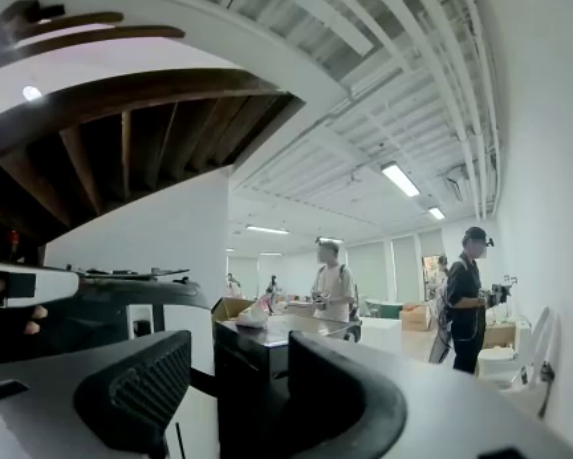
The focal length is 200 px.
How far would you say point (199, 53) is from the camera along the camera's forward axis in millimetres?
914

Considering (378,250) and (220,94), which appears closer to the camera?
(220,94)

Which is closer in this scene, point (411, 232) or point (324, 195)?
point (324, 195)

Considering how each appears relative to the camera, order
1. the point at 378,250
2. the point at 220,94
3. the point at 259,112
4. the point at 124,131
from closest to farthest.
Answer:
the point at 124,131, the point at 220,94, the point at 259,112, the point at 378,250

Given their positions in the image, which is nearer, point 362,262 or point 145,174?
point 145,174

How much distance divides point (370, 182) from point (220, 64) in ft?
10.134

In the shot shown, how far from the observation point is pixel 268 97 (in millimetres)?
1407

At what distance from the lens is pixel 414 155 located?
2.714 meters

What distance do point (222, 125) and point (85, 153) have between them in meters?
1.039

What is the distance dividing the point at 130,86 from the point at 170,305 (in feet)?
3.180

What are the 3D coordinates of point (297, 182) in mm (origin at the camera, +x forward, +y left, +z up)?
(3332, -200, 778)

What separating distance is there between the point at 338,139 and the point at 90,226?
2770 millimetres

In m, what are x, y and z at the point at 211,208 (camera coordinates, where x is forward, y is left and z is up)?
(2.251, 0.881, 0.250)

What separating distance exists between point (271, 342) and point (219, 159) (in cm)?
202.1

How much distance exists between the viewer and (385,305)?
5972mm

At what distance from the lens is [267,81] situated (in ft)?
4.097

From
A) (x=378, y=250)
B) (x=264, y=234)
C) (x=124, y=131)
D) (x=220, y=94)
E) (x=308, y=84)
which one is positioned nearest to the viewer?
(x=124, y=131)

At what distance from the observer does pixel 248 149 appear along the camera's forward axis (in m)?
2.166

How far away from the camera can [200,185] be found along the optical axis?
2173 mm

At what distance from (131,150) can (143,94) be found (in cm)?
68.7

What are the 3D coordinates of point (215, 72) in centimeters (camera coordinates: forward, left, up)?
(95.4, 36.9, 94.2)

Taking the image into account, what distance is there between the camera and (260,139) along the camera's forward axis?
198.9 centimetres

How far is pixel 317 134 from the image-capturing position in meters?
1.993
